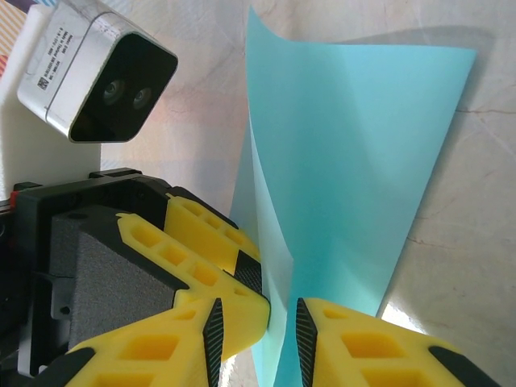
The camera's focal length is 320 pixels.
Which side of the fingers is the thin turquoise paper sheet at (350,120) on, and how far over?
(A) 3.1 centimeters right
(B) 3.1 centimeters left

A

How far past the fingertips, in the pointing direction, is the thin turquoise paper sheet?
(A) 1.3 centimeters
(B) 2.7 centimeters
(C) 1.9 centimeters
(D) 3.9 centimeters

D

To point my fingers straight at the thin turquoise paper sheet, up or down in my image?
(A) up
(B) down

A

